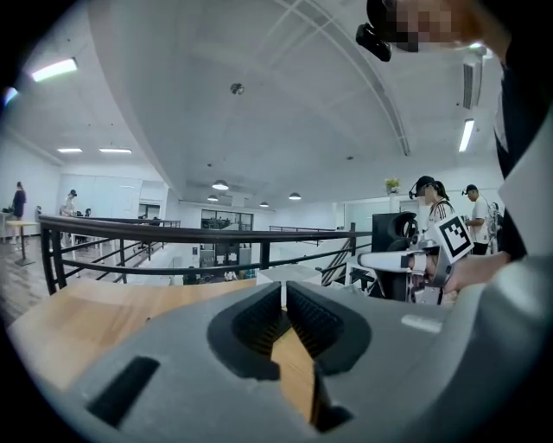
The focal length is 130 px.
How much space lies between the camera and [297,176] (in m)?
5.790

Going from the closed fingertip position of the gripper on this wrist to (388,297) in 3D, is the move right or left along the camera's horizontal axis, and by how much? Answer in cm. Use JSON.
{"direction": "right", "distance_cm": 19.3}

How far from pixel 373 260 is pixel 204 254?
24.837ft

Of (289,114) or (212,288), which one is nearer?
(212,288)

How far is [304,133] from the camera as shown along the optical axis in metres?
3.155

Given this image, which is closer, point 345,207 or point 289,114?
point 289,114

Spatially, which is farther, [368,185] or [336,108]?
[368,185]

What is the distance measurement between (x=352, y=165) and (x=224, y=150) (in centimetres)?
466.4

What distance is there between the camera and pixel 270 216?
8.341 metres

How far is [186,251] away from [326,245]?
6.435 meters

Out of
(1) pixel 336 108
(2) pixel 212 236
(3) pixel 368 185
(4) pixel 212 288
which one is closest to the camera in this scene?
(4) pixel 212 288

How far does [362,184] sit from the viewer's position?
4.267 metres

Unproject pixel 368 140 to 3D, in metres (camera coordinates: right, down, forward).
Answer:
(2.567, -2.296, 3.065)

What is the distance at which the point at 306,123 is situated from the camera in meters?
2.773

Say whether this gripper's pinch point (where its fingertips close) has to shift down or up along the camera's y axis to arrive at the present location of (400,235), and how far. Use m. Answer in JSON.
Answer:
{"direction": "down", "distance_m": 0.043}

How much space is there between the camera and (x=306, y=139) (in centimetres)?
340.2

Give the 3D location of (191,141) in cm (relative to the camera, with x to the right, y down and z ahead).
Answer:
(-265.7, -229.4, 308.4)

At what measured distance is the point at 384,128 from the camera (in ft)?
8.023

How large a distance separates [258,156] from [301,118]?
2052mm

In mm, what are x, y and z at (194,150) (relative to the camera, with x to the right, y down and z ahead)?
(-2836, -2232, 3552)

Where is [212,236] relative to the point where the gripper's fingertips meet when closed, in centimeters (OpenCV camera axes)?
(-39.0, 4.7, 56.9)

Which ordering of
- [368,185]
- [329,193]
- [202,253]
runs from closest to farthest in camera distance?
[368,185] < [329,193] < [202,253]

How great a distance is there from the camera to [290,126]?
9.623ft

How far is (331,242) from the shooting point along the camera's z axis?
12.614 ft

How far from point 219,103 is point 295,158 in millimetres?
2943

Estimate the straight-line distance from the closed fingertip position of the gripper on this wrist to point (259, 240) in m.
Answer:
0.770

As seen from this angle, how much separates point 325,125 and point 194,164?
15.348 feet
